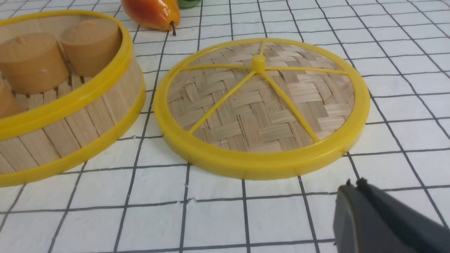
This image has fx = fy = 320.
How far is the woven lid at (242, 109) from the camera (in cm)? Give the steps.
Real span: about 20.7 cm
Endpoints: (153, 109), (369, 109)
Span in pixels = 369 - 153 = 216 px
Distance from the camera = focal length * real span / span in pixels = 320 * 20.7 / 216 = 30.7 cm
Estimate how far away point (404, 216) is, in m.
0.090
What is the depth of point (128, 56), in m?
0.313
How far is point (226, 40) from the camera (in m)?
0.443
